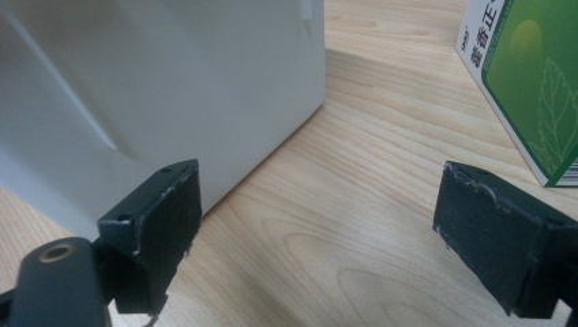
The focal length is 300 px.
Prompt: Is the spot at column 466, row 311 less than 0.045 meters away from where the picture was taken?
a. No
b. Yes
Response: a

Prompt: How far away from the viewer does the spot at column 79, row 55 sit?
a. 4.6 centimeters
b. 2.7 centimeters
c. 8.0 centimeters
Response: c

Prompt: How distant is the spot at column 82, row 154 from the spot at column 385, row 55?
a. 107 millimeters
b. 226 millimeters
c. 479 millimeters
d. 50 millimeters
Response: b

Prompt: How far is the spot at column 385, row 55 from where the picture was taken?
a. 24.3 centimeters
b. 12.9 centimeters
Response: a

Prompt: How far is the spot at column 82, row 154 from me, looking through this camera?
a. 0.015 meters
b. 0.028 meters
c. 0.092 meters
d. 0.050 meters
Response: c

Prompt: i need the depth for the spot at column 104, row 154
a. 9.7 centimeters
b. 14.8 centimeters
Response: a

